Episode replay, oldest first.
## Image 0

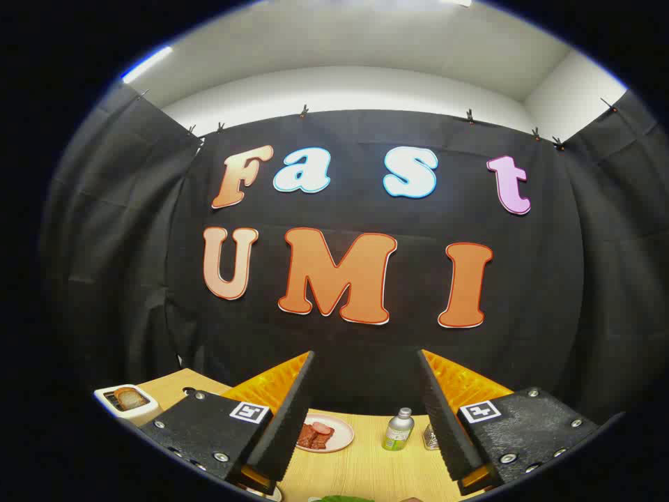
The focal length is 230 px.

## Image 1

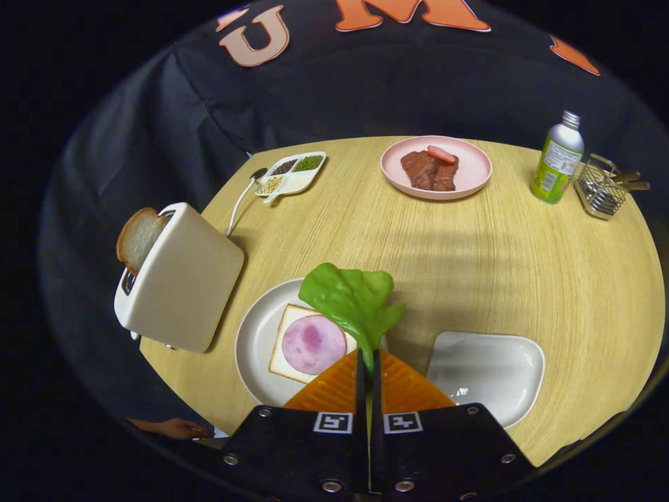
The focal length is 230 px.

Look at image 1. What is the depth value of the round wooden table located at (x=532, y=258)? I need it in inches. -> 8.6 in
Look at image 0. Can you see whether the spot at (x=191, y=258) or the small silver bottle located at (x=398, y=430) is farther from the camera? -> the spot at (x=191, y=258)
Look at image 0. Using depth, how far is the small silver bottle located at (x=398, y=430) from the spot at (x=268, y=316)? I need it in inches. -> 23.4 in
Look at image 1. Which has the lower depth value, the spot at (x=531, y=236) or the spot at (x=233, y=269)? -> the spot at (x=531, y=236)
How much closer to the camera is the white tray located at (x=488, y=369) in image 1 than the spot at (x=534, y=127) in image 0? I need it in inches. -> 21.9 in
